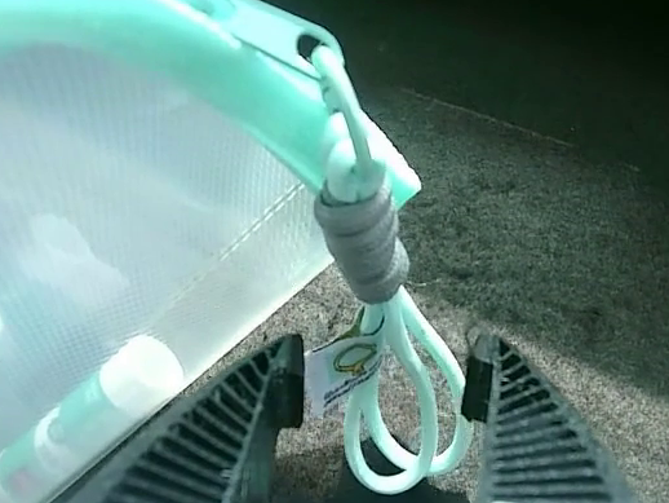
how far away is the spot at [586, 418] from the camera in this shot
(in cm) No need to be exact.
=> About 22 cm.
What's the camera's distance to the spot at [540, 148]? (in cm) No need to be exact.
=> About 28 cm.
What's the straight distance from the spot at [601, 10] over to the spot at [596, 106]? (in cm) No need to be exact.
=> About 7 cm.
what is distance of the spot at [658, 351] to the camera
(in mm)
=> About 224 mm.
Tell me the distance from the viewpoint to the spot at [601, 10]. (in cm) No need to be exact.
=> About 32 cm.
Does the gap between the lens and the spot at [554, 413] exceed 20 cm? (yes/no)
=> No.
